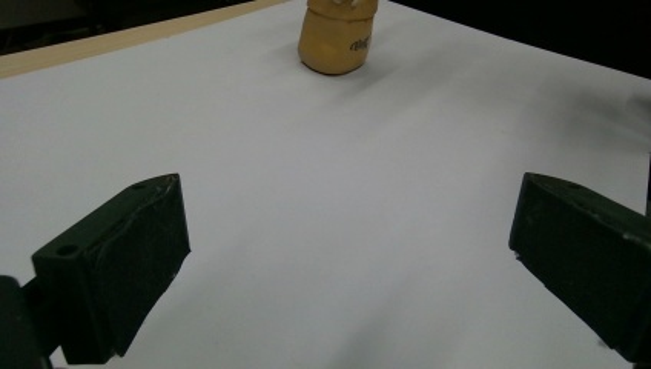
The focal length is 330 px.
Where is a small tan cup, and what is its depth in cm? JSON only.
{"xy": [338, 23], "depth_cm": 33.3}
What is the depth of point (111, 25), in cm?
101.4
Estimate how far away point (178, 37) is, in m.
0.39
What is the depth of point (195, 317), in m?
0.16
